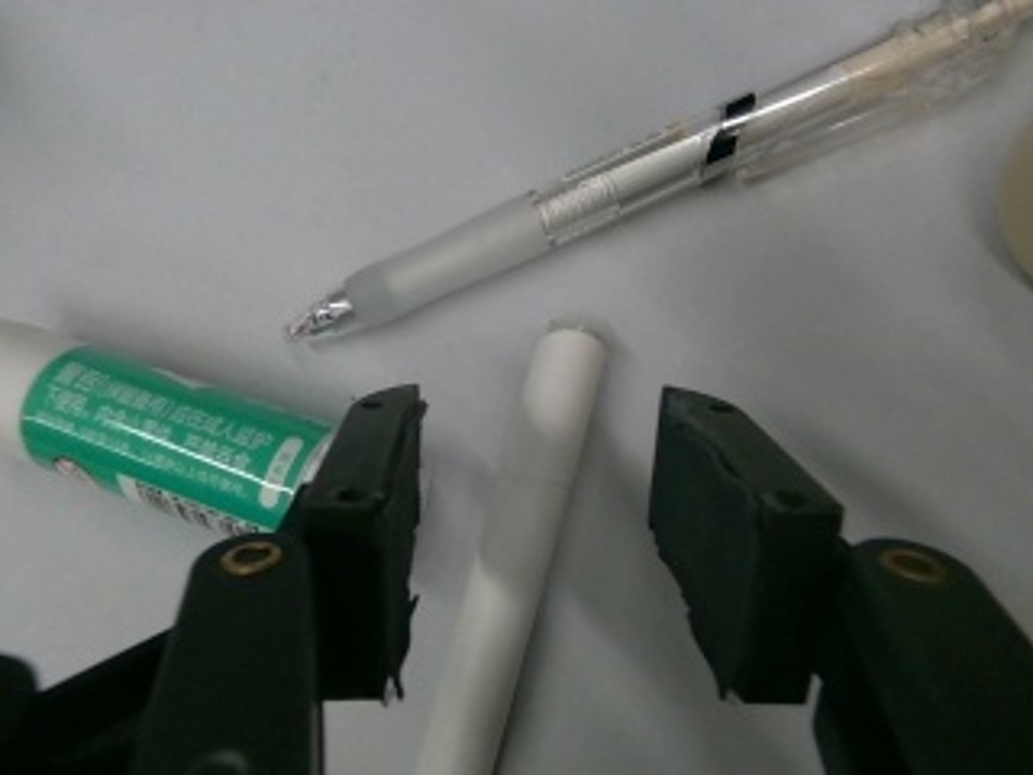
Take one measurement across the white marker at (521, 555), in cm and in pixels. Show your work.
Actual size ≈ 1.3 cm
Endpoints: (480, 544), (551, 563)
Size in pixels = √((551 - 480)² + (563 - 544)²) = 73 px
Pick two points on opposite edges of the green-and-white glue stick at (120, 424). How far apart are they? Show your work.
Actual size ≈ 2.2 cm
Endpoints: (101, 481), (142, 362)
Size in pixels = √((142 - 101)² + (481 - 362)²) = 126 px
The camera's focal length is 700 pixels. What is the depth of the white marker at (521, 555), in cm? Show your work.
Distance = focal length × actual size / size in pixels = 700 × 1.3 / 73 = 12.5 cm
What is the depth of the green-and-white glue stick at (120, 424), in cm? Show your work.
Distance = focal length × actual size / size in pixels = 700 × 2.2 / 126 = 12.2 cm
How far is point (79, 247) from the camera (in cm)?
16.0
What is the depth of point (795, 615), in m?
0.068
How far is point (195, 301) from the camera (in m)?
0.150
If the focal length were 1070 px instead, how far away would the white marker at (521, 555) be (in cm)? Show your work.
Distance = focal length × actual size / size in pixels = 1070 × 1.3 / 73 = 19.1 cm
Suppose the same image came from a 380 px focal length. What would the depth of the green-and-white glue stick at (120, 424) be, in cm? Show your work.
Distance = focal length × actual size / size in pixels = 380 × 2.2 / 126 = 6.6 cm
